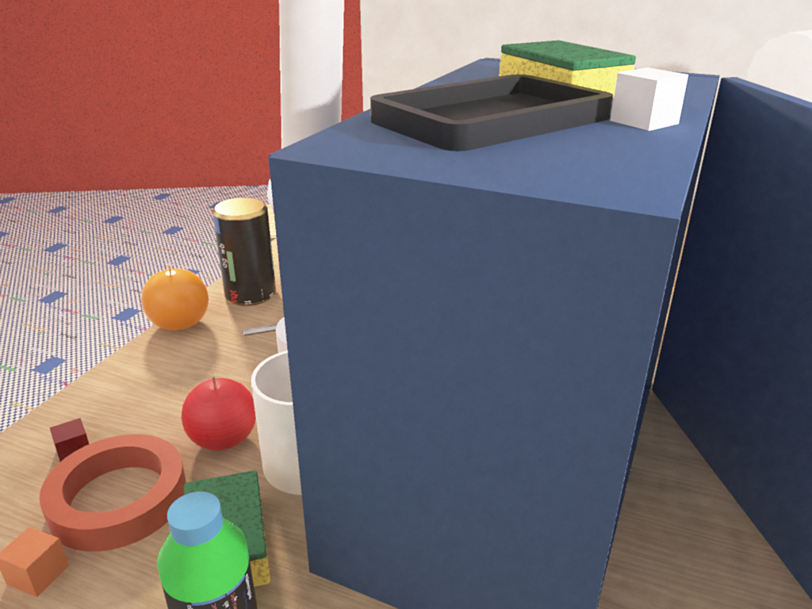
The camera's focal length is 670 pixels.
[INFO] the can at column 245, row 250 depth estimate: 808 mm.
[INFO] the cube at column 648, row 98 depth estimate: 389 mm.
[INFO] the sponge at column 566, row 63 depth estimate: 444 mm.
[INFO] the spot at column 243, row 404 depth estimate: 594 mm.
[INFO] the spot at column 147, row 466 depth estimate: 590 mm.
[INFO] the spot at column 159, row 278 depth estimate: 765 mm.
